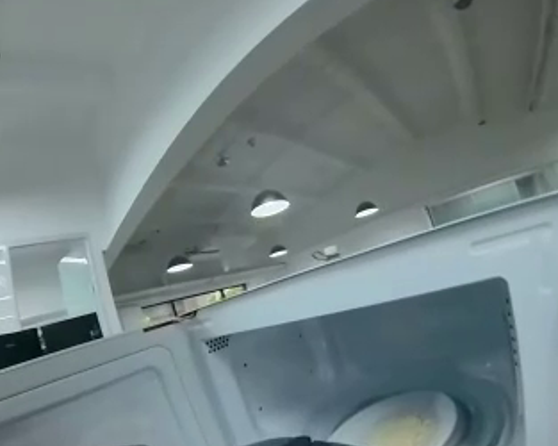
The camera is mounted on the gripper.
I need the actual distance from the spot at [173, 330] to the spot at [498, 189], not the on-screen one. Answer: My estimate is 5.91 m.
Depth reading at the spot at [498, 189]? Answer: 4.28 m, roughly.
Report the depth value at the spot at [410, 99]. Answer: 3.29 m, roughly.
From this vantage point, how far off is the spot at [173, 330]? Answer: I'd estimate 0.25 m.
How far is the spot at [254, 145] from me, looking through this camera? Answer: Around 3.43 m.
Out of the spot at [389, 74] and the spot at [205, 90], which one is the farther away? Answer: The spot at [389, 74] lies farther out.
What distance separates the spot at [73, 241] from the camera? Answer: Somewhere near 2.73 m.
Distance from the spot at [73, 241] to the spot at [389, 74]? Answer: Roughly 3.95 m in a straight line.
